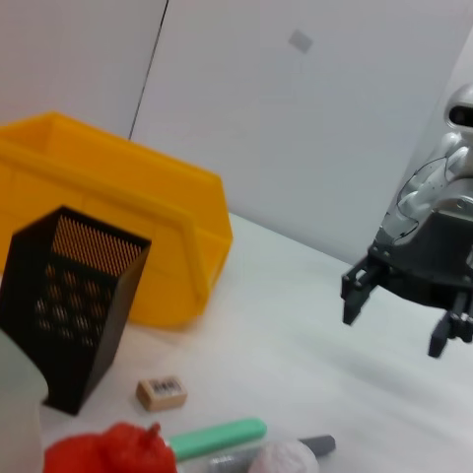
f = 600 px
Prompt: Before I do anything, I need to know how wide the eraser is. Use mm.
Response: Around 24 millimeters

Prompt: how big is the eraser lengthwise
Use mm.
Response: Around 36 millimeters

